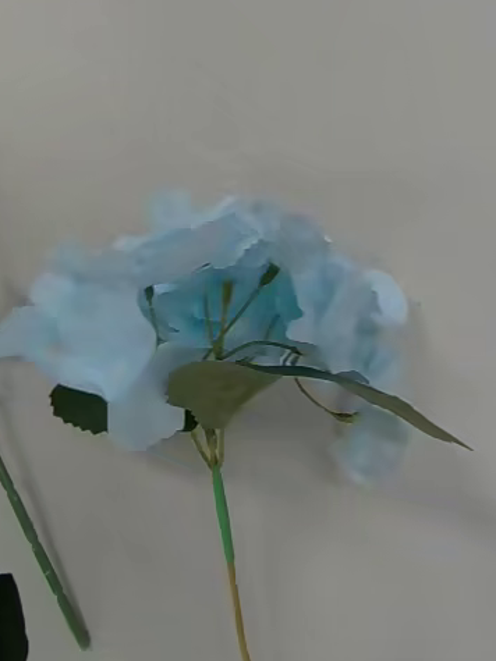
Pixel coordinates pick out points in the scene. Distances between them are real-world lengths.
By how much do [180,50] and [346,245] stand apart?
0.471 feet

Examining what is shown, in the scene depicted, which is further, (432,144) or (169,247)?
(432,144)

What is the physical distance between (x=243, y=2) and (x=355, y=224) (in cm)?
13.4

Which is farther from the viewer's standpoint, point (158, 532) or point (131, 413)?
point (158, 532)

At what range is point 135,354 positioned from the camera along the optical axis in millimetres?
177

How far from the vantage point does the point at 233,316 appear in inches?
8.15

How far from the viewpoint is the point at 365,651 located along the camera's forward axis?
246 millimetres

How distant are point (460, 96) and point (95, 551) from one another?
0.29 m

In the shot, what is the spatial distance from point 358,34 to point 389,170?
0.07 meters

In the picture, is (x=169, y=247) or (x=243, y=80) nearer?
(x=169, y=247)

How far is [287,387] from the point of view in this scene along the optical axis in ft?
0.86

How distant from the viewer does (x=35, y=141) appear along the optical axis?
328mm

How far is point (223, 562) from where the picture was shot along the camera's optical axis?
274 mm

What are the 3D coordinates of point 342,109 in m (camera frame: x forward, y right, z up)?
(0.257, 0.045, 0.105)

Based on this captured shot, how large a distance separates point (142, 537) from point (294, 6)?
28.4 cm

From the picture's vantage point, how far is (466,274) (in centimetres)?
23.4

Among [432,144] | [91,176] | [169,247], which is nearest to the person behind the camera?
[169,247]

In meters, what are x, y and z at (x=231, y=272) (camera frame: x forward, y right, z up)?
(0.199, -0.006, 0.021)

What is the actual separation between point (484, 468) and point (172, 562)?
0.16m

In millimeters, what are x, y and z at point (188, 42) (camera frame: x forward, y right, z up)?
(290, -32, 155)

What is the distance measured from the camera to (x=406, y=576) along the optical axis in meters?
0.24

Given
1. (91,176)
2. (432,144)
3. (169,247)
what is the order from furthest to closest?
1. (91,176)
2. (432,144)
3. (169,247)

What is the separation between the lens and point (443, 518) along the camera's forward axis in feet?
0.77
